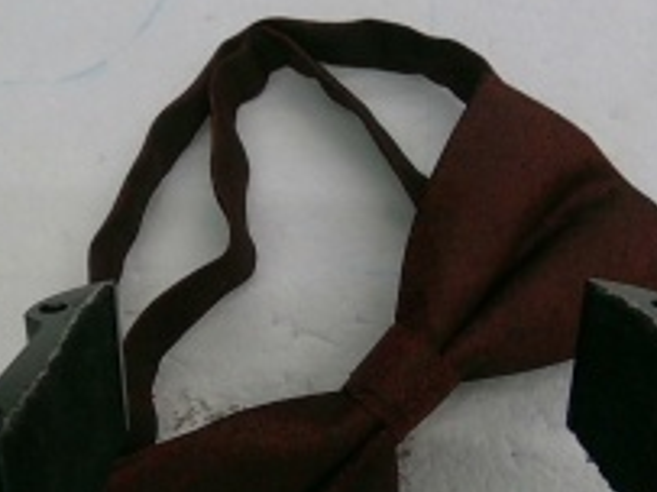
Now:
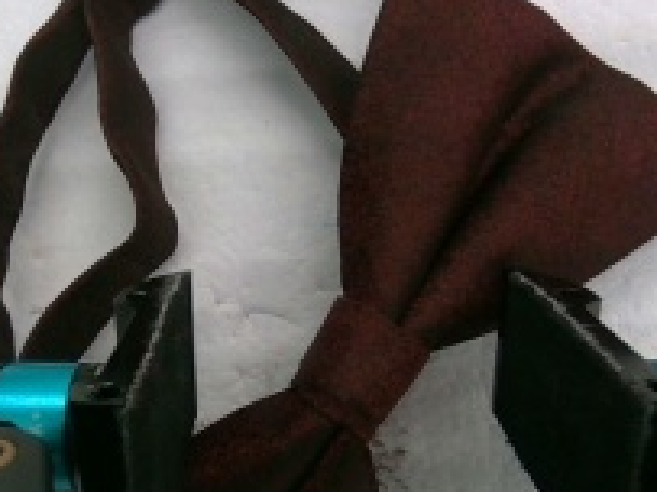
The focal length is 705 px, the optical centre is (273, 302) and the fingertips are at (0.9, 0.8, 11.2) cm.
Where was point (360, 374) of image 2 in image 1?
[404, 387]
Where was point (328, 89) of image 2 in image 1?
[401, 168]
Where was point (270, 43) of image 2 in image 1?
[354, 130]
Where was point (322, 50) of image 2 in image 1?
[388, 140]
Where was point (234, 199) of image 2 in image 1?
[299, 244]
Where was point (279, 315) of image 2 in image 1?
[323, 338]
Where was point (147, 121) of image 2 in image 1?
[242, 177]
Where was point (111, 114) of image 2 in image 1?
[216, 169]
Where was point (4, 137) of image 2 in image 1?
[136, 178]
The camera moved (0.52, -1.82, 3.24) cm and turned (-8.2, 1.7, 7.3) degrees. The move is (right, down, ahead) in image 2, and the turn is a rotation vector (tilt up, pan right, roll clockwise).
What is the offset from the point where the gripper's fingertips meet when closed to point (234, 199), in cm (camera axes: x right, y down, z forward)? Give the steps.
Match in image 1: (299, 244)
Lens distortion: small
With the camera's turn undone = (299, 244) rotated by (8.2, -1.7, -7.3) degrees = (264, 139)
Shift in y = 139 - 199 = -60 px
Pixels from centre = 139 - 302 = -163 px
Depth = (focal length * move down - pixels from centre * move ahead) / shift = (705 * (-1.82) - (-163) * 3.24) / (-60) = (-1283.1 - (-528.12)) / (-60) = -754.98 / (-60) = 12.6 cm
Right of the camera = (x - centre x) * depth / focal length = (234 - 273) * 12.6 / 705 = -0.7 cm
Down from the camera = (y - centre y) * depth / focal length = (199 - 302) * 12.6 / 705 = -1.8 cm
From the fingertips = (right, down, depth) - fingertips = (-0.7, -1.8, 12.6) - (0.9, 0.8, 11.2) = (-1.6, -2.6, 1.4) cm
Would closing now pinch that exact spot? no
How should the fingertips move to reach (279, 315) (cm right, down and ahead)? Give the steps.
Match in image 1: (323, 338)
Lens distortion: small
With the camera's turn undone = (323, 338) rotated by (8.2, -1.7, -7.3) degrees = (300, 232)
Shift in y = 232 - 315 = -83 px
Pixels from centre = 232 - 302 = -70 px
Depth = (focal length * move down - pixels from centre * move ahead) / shift = (705 * (-1.82) - (-70) * 3.24) / (-83) = (-1283.1 - (-226.8)) / (-83) = -1056.3 / (-83) = 12.7 cm
Right of the camera = (x - centre x) * depth / focal length = (279 - 273) * 12.7 / 705 = 0.1 cm
Down from the camera = (y - centre y) * depth / focal length = (315 - 302) * 12.7 / 705 = 0.2 cm
From the fingertips = (right, down, depth) - fingertips = (0.1, 0.2, 12.7) - (0.9, 0.8, 11.2) = (-0.8, -0.6, 1.5) cm
Would closing now pinch that exact spot? no
